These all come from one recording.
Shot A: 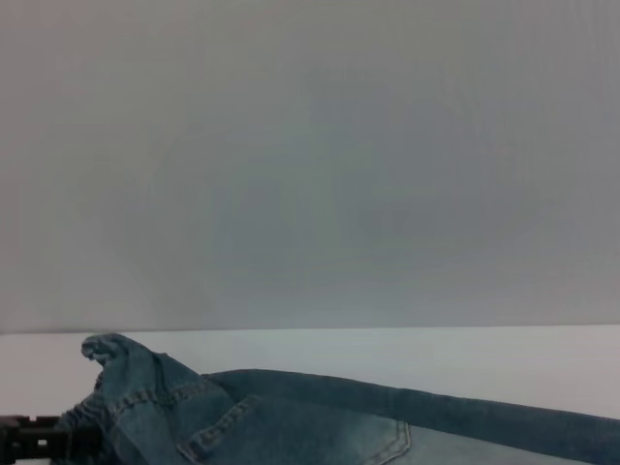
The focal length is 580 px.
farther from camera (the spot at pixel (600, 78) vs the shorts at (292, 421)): shorts at (292, 421)
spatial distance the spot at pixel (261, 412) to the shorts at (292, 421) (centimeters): 2.5
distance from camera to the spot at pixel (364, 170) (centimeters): 40.6
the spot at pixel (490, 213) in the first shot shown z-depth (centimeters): 39.0
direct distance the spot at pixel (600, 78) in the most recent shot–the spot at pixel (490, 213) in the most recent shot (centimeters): 10.7
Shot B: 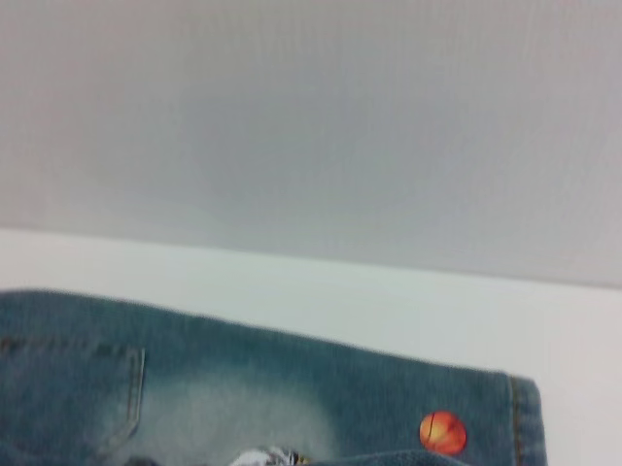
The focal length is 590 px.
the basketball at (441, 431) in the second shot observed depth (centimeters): 35.4
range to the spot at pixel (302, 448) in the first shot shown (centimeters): 37.5
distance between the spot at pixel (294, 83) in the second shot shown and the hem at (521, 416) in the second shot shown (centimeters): 25.5
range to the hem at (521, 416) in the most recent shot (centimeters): 36.1
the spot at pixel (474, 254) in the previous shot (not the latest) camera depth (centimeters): 41.6
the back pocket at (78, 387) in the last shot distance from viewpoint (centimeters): 39.7
